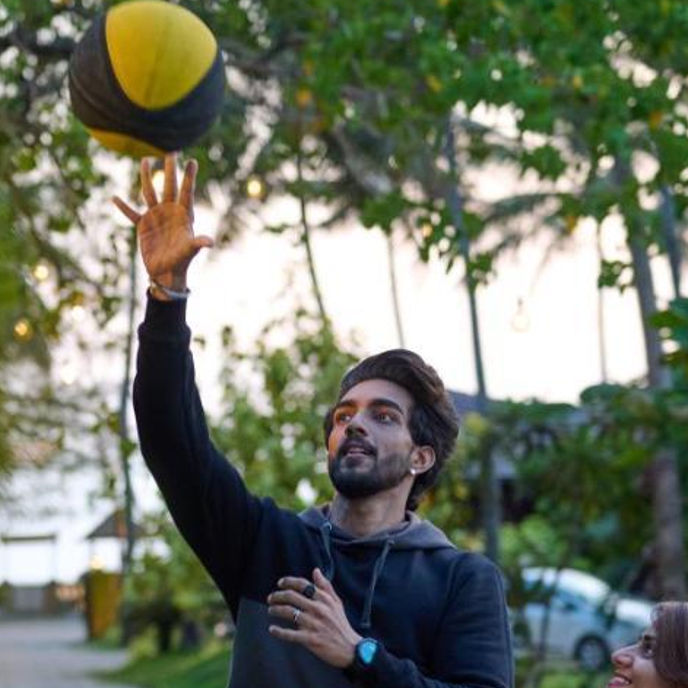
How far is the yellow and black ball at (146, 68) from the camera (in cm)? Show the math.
Opposite edges: (146, 0), (146, 157)
Actual size ~ 29.9 cm
Size in pixels = 157 - 0 = 157 px
Focal length ~ 2060 px
Depth = focal length * actual size / size in pixels = 2060 * 29.9 / 157 = 392.3 cm
